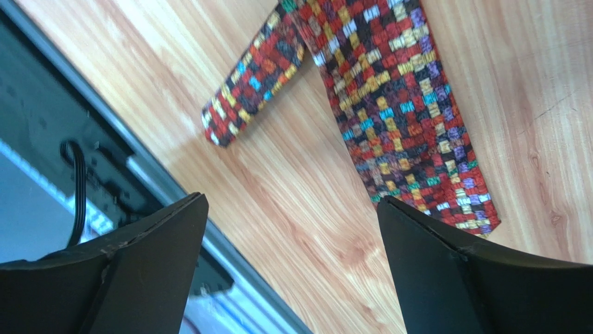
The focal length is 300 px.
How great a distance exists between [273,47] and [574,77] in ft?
0.532

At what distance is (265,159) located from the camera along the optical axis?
9.20 inches

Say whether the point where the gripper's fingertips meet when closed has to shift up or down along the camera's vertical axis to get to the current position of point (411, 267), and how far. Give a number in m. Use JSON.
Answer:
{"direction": "down", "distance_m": 0.019}

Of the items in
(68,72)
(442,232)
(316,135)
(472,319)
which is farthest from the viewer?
(68,72)

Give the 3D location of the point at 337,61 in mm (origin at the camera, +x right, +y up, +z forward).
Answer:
(26, 60, 170)

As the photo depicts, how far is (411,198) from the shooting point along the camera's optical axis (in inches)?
8.46

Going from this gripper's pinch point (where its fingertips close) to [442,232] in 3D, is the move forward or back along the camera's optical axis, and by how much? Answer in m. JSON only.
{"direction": "back", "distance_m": 0.058}

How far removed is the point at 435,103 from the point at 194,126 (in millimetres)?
171

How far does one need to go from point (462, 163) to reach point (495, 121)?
0.106ft

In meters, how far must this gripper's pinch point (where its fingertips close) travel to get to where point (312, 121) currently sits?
0.075

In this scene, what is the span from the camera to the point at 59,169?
29.4cm

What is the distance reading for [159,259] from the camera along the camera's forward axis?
9.8 centimetres

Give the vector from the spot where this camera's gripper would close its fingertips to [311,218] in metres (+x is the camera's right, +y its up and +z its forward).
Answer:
(0.016, -0.028, 0.107)

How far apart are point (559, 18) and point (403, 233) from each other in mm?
135

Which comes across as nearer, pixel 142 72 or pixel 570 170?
pixel 570 170

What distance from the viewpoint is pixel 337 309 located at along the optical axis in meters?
0.322

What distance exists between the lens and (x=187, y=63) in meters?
0.205

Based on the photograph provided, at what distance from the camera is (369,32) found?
16.0 cm

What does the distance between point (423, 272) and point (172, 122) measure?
208 mm

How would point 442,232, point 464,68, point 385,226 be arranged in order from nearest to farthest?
point 442,232 → point 385,226 → point 464,68

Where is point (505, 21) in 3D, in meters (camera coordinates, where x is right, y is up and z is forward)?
(0.108, 0.073, 0.150)

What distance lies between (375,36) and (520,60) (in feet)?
0.255

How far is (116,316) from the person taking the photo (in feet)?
0.245

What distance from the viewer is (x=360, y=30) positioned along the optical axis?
160 millimetres

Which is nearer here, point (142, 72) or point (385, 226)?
point (385, 226)

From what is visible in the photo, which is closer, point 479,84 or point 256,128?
point 479,84

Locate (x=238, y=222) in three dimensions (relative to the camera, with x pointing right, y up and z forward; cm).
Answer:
(-5.1, -5.4, 28.2)
